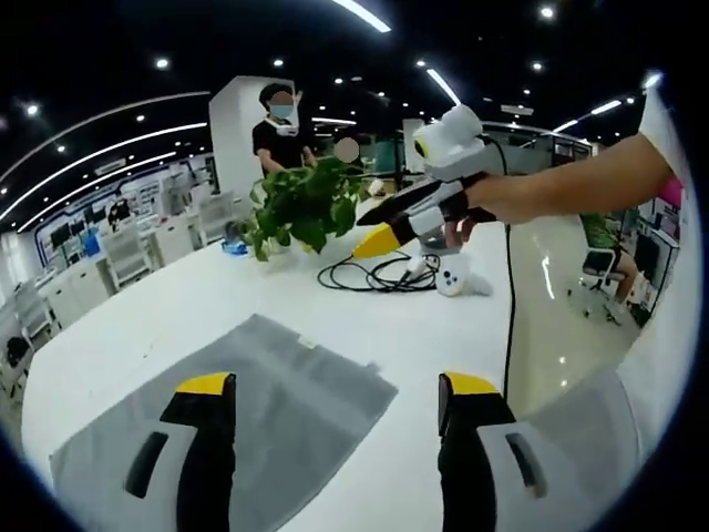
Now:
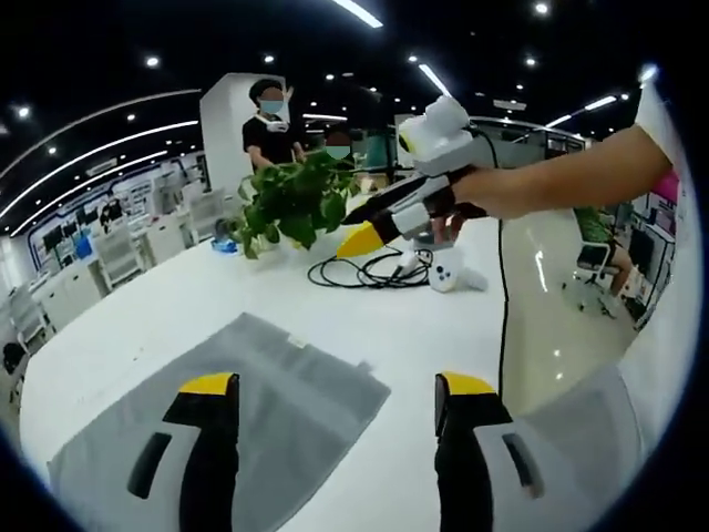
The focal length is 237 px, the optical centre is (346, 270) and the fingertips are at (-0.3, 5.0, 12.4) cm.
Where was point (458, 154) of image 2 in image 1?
[470, 161]
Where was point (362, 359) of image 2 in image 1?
[371, 360]
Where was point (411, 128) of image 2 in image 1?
[427, 135]
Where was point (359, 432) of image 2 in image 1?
[367, 431]
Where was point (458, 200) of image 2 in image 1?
[470, 204]
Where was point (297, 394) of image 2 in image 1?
[307, 393]
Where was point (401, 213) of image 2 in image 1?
[418, 216]
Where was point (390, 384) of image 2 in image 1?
[397, 384]
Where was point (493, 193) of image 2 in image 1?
[505, 198]
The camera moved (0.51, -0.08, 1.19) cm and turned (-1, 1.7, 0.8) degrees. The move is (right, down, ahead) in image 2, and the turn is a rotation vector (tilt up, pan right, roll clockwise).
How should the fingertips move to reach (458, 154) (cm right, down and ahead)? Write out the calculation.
In image 1: (470, 161)
Lens distortion: too large to triangulate
Estimated depth ≈ 19.1 cm
Right of the camera ≈ 10.8 cm
Down from the camera ≈ -11.3 cm
From the fingertips = (right, down, depth) − fingertips = (10.8, -11.3, 19.1) − (-0.3, 5.0, 12.4) = (11.1, -16.3, 6.7) cm
Between the fingers? no
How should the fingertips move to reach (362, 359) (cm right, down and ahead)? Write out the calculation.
In image 1: (371, 360)
Lens distortion: small
With the camera's turn undone = (371, 360) rotated by (1, -1.7, -0.8) degrees = (365, 355)
Shift in y = 355 − 359 = -4 px, too small to triangulate
Estimated depth ≈ 34.2 cm
Right of the camera ≈ 2.5 cm
Down from the camera ≈ 13.6 cm
From the fingertips = (right, down, depth) − fingertips = (2.5, 13.6, 34.2) − (-0.3, 5.0, 12.4) = (2.8, 8.6, 21.8) cm
Between the fingers? no
